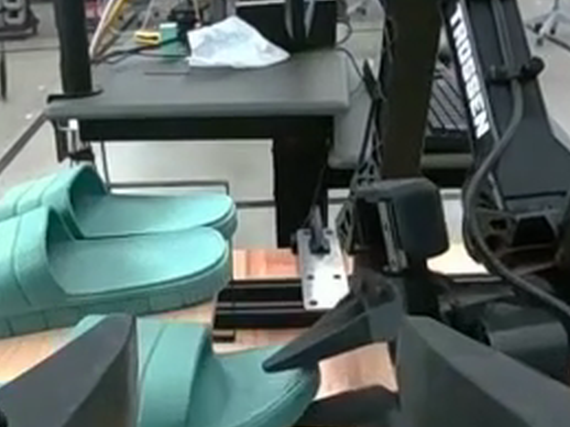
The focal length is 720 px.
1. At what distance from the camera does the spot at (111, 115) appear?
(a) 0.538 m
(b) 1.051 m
(b) 1.051 m
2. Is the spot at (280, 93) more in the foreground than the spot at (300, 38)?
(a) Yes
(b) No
(a) Yes
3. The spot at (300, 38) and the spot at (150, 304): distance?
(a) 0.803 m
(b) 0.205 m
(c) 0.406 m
(a) 0.803 m
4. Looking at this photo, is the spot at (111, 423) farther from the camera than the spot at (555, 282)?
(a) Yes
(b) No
(b) No
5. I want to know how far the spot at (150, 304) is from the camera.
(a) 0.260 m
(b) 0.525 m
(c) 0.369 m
(b) 0.525 m
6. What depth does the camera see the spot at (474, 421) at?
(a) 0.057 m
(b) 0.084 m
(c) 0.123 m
(b) 0.084 m
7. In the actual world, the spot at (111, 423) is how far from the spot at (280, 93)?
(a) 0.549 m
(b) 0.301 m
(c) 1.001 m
(c) 1.001 m
